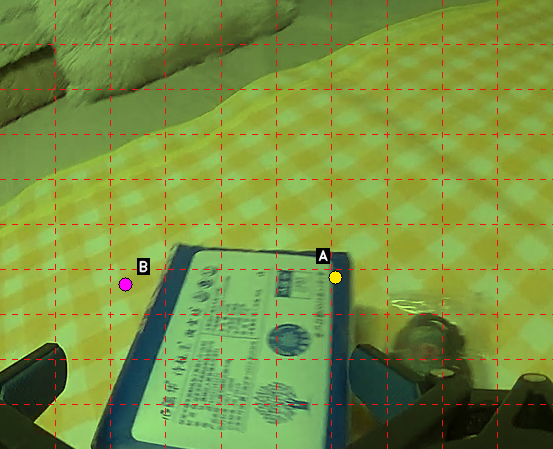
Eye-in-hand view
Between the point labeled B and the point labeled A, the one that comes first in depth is the point labeled A.
